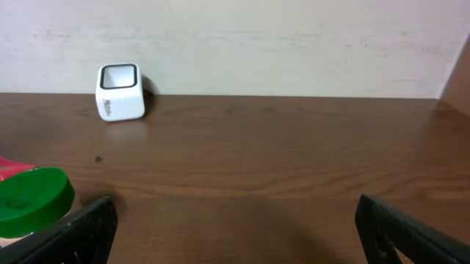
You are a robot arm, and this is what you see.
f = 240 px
Prompt: What advance is still needed to bring the fingertips level with the green lid at pixel (37, 193)?
[A] 2.6 inches
[B] 3.7 inches
Response: B

Prompt: Test item: indicate whether the green lid at pixel (37, 193) is located left or right of the gripper.
[A] left
[B] right
Response: A

